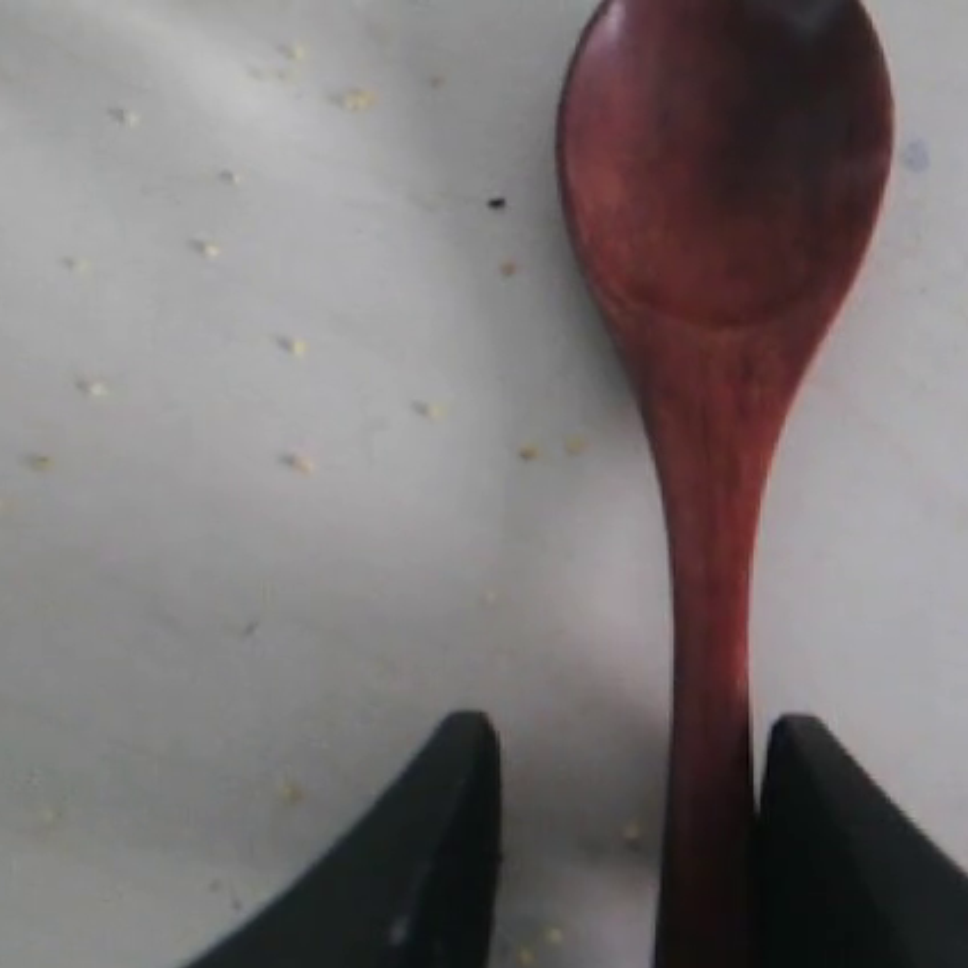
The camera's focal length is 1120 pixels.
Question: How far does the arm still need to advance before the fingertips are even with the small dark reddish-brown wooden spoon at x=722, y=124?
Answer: Approx. 3.0 centimeters.

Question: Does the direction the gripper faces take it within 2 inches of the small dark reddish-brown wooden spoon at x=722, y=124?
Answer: No.

